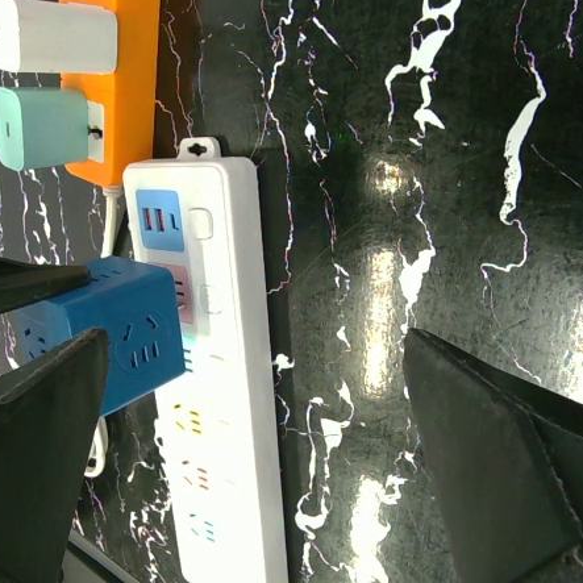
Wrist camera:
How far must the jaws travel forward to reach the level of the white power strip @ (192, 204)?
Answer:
About 4.6 inches.
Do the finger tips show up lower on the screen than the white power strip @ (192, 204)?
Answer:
Yes.
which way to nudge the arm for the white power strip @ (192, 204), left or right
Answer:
Left.
